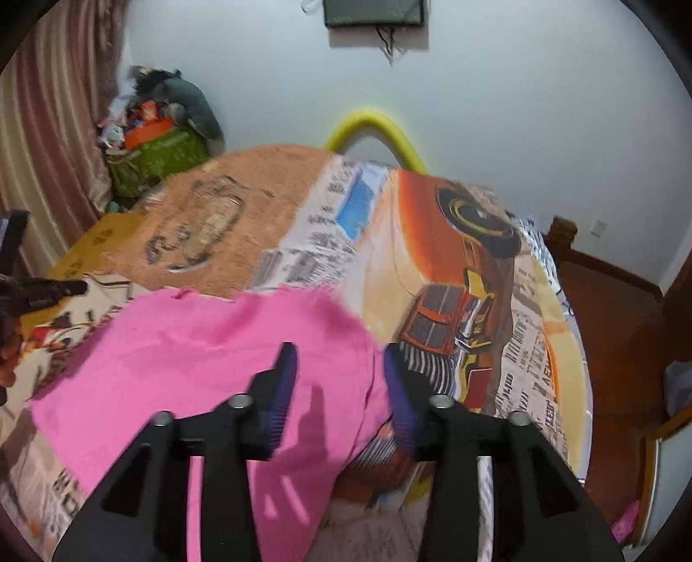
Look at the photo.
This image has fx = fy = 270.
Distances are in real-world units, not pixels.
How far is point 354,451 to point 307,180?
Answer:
439 mm.
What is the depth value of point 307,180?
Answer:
456 mm.
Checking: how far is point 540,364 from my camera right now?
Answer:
213 mm.
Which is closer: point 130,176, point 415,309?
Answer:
Point 415,309.
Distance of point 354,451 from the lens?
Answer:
136 mm.
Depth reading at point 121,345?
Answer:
213 mm.
